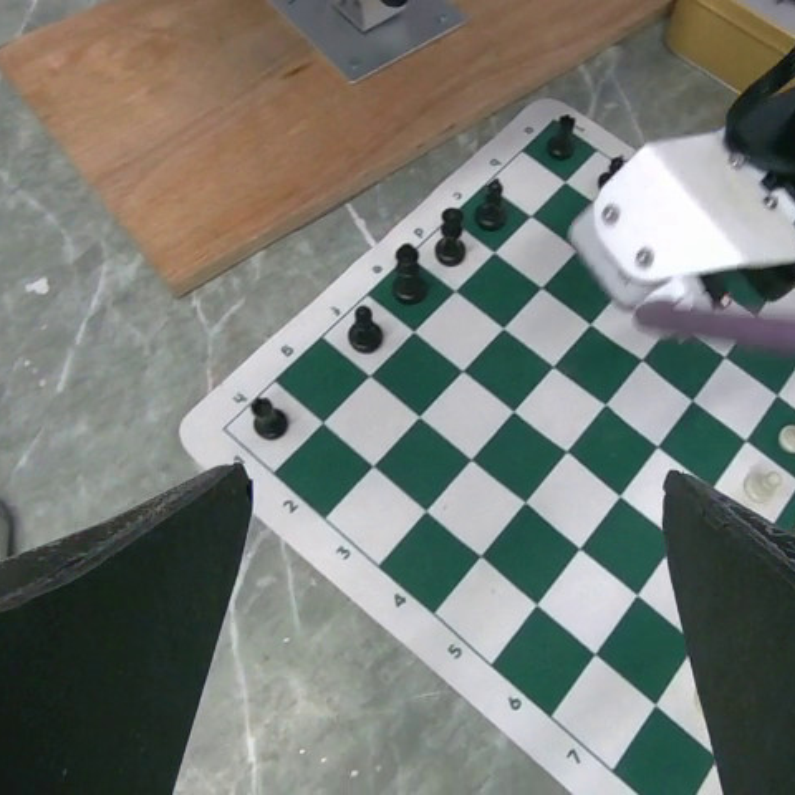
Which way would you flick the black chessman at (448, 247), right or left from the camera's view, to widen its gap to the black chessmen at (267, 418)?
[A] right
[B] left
A
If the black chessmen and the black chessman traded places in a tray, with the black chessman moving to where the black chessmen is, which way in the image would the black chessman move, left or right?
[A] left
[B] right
A
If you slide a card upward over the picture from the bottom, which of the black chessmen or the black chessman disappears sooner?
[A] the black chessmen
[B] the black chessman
A
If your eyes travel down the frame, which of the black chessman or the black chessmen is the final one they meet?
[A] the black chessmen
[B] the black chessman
A
